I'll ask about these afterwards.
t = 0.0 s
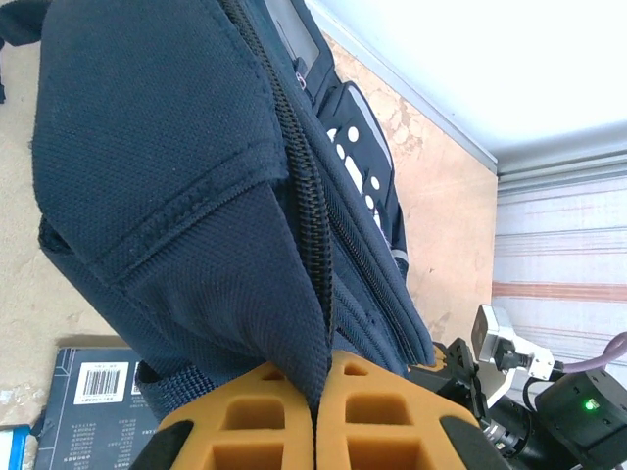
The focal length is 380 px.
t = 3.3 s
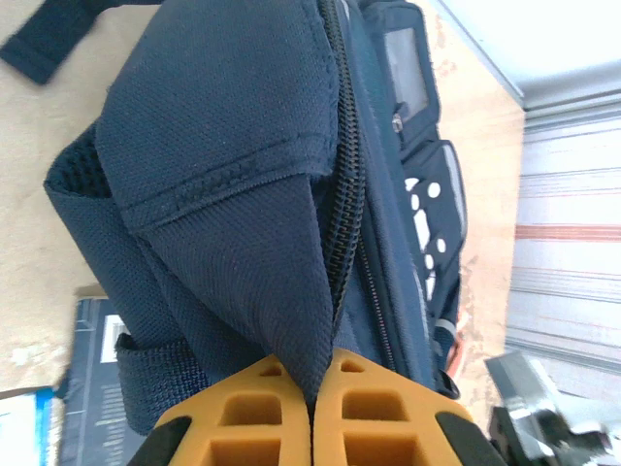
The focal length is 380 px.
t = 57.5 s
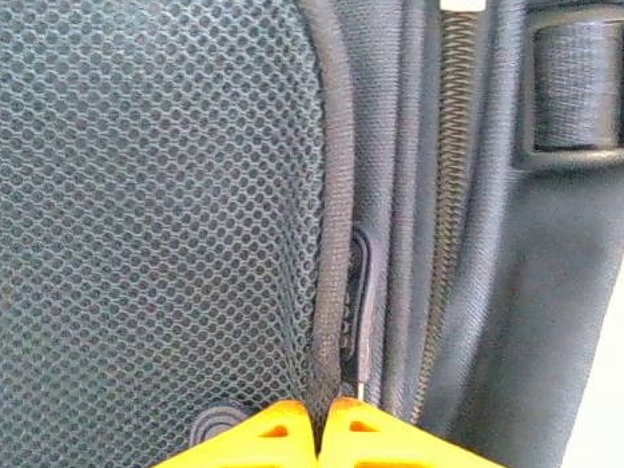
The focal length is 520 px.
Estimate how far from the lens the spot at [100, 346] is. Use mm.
Somewhere near 105 mm.
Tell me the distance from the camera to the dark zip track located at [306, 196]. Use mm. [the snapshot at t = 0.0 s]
Looks like 77 mm.
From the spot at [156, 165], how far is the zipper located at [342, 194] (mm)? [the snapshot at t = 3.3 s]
Approximately 38 mm.
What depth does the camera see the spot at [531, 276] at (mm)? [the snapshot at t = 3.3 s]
Depth: 738 mm.
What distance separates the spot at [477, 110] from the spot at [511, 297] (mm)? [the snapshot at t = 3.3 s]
388 mm or so.
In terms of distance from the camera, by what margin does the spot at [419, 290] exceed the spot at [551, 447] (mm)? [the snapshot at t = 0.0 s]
Estimated 244 mm.
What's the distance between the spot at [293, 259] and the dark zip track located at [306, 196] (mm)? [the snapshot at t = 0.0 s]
14 mm or so.
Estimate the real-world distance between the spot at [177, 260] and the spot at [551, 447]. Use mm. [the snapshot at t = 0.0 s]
I'd say 415 mm.
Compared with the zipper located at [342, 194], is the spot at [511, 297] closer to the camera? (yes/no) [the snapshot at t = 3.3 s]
no
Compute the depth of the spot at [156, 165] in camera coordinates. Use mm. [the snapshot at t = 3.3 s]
Roughly 75 mm.
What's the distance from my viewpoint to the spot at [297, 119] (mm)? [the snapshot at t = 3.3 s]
I'd estimate 72 mm.
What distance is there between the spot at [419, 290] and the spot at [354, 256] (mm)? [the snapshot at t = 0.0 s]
It's about 512 mm.
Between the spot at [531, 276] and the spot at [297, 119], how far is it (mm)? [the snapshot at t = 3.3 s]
Somewhere around 808 mm.
